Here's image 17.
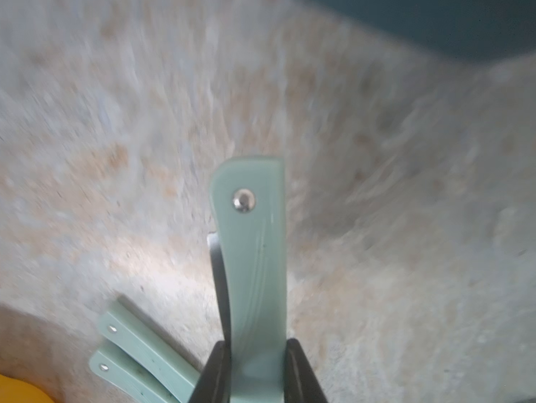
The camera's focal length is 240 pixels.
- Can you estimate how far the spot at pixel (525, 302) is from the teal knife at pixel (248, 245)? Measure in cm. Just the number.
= 17.4
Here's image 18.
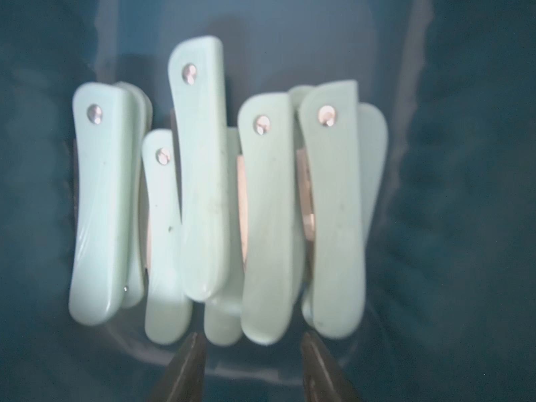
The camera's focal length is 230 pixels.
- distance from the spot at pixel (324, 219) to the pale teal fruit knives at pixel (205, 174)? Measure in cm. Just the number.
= 4.9
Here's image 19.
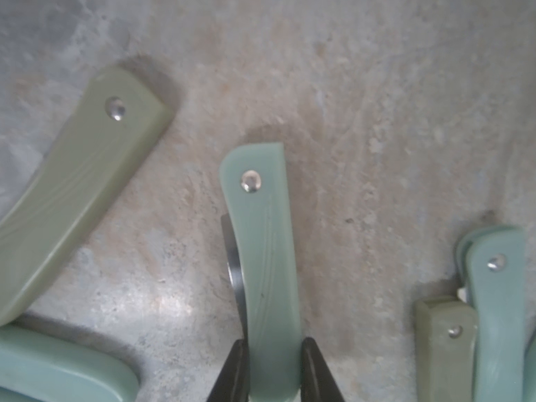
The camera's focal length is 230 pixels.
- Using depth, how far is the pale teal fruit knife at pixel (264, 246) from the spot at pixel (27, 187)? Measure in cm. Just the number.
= 8.2
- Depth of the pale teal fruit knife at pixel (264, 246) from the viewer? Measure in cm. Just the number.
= 8.7
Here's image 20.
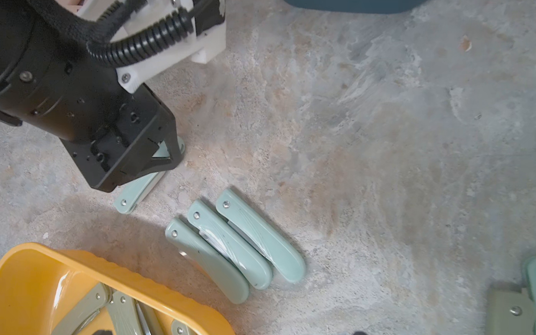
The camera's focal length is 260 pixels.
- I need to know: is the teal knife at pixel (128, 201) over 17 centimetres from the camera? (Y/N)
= Y.
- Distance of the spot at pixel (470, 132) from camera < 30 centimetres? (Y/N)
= Y.
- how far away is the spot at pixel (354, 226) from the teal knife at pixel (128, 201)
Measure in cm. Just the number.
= 22.4
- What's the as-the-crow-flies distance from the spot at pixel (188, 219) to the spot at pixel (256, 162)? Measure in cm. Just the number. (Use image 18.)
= 3.5
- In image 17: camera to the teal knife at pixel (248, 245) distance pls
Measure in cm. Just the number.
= 7.7
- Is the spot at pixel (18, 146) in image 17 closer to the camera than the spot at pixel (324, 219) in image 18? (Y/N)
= N.
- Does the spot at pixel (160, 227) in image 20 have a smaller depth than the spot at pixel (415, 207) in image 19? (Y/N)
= N.
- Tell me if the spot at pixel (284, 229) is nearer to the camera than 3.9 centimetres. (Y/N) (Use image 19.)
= N.
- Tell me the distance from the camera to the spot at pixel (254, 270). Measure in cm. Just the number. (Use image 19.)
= 8.7
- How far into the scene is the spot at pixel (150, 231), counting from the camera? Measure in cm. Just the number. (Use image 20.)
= 25.3
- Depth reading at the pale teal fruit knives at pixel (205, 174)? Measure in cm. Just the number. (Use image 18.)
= 8.8
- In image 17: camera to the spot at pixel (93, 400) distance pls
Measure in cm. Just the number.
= 17.2
